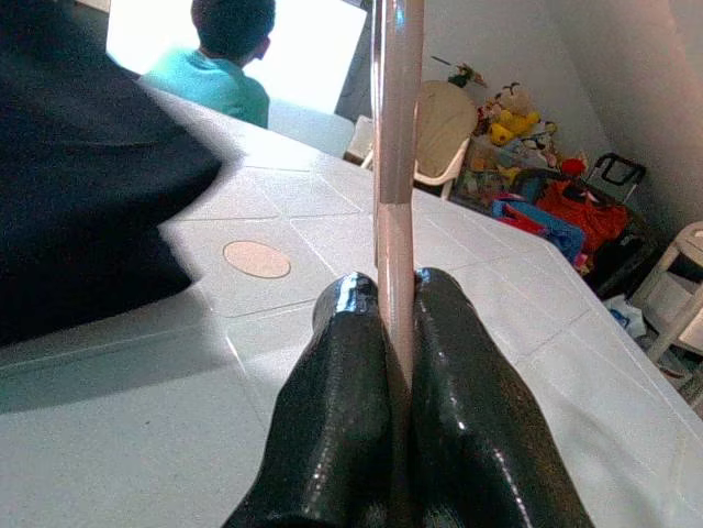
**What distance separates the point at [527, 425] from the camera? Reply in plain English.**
The picture puts the point at [527, 425] at a depth of 5.9 cm.

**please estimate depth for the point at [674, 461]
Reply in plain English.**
The picture puts the point at [674, 461] at a depth of 30.9 cm.

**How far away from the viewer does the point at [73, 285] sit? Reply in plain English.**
The distance between the lens and the point at [73, 285] is 19.4 cm.

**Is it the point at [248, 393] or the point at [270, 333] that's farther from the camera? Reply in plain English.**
Between the point at [248, 393] and the point at [270, 333], the more distant from the lens is the point at [270, 333].

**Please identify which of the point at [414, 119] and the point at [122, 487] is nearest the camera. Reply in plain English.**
Comparing the point at [414, 119] and the point at [122, 487], the smaller distance from the camera belongs to the point at [414, 119].

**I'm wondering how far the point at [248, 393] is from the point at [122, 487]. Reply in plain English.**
The point at [248, 393] lies at a distance from the point at [122, 487] of about 6.6 cm.

